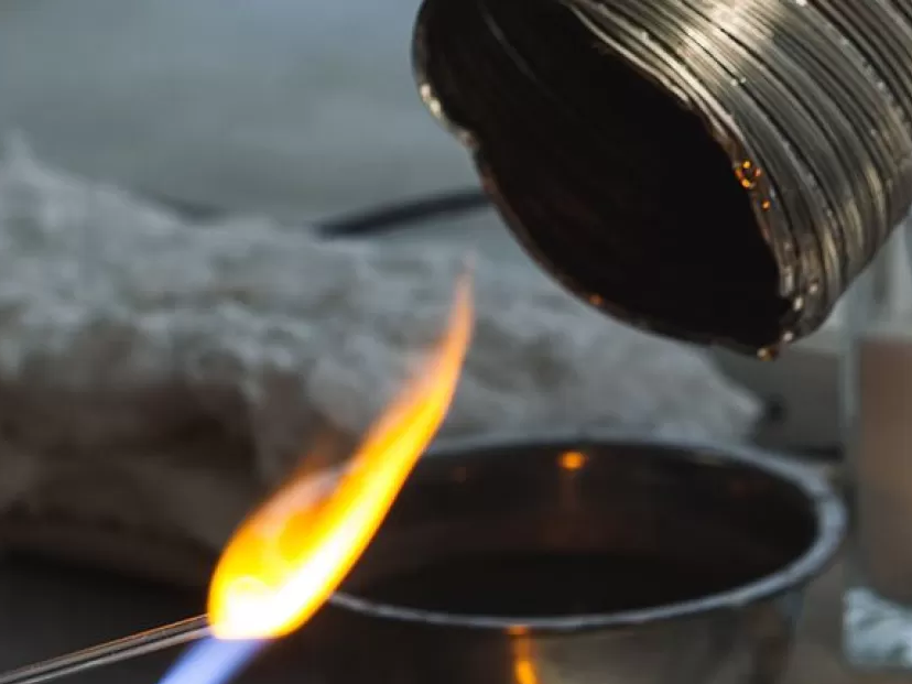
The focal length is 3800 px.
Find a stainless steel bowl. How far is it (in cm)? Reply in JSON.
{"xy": [574, 610], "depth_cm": 122.3}
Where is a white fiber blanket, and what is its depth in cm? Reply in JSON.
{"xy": [117, 353], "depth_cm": 140.2}
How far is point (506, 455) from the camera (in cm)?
125.8
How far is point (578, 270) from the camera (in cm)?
108.9
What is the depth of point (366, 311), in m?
1.415
